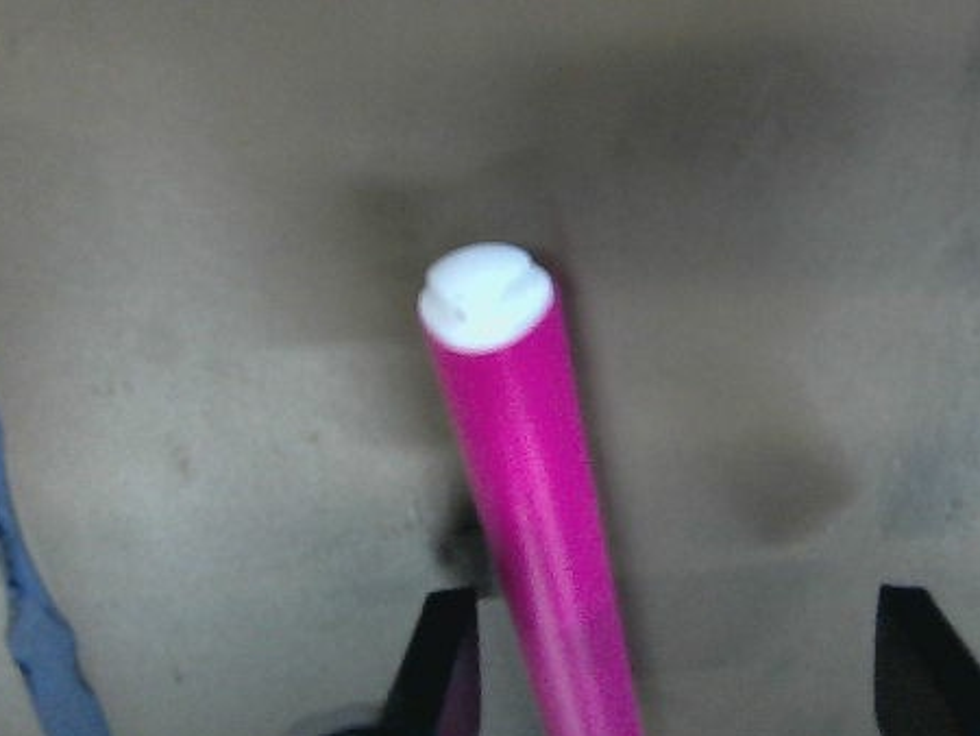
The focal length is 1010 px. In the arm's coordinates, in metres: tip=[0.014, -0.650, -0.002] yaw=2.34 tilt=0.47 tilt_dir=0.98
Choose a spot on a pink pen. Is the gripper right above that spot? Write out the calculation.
Pink pen: at (488, 303)
Where the gripper would land: (673, 632)
Gap right in the picture ≈ -0.025 m
Gap up in the picture ≈ 0.074 m
Picture right, in the arm's axes = (cos(yaw), sin(yaw)) = (cos(2.34), sin(2.34)) = (-0.696, 0.718)
Picture up, in the arm's axes = (-sin(yaw), cos(yaw)) = (-0.718, -0.696)
Move = gap right × picture right + gap up × picture up = -0.025 × (-0.696, 0.718) + 0.074 × (-0.718, -0.696) = (-0.036, -0.069) m
Goal = tip + move = (0.014, -0.650) + (-0.036, -0.069) = (-0.022, -0.719) m
Distance to move = √((-0.036)² + (-0.069)²) = 0.078 m
Lined up (within 0.02 m)? 0.078 ≥ 0.02, so no
